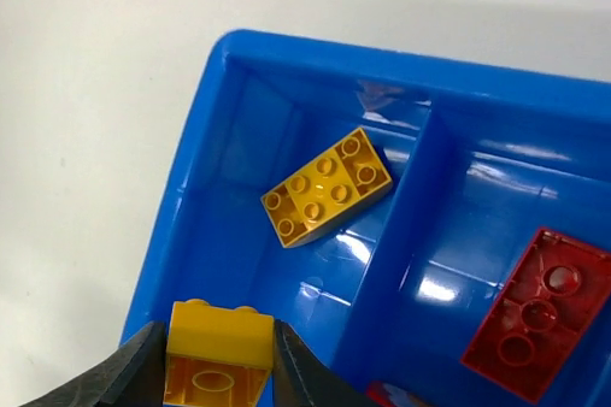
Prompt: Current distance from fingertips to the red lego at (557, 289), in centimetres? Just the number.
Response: 13.4

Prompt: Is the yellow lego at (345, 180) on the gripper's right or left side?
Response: right

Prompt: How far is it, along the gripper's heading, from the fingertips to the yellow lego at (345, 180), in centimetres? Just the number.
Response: 10.0

